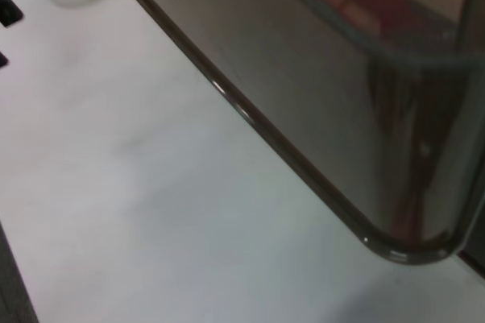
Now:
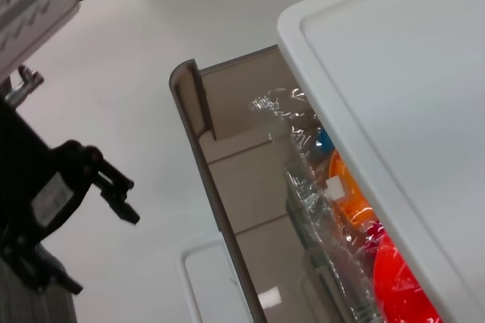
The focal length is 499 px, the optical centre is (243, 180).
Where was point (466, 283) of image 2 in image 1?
out of view
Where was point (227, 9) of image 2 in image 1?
out of view
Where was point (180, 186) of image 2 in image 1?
[105, 58]
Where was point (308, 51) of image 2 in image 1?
out of view
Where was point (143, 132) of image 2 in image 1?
[55, 20]
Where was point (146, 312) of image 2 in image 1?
[85, 195]
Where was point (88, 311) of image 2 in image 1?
[14, 213]
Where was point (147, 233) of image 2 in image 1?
[74, 115]
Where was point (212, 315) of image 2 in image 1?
[166, 174]
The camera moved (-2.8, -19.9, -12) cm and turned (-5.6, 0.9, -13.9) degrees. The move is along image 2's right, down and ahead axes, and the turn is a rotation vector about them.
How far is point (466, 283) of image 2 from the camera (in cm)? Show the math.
In image 1: out of view, so can't triangulate
Estimated depth ≈ 23.3 cm
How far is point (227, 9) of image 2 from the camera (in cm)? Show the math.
In image 1: out of view, so can't triangulate
Estimated depth ≈ 68.6 cm
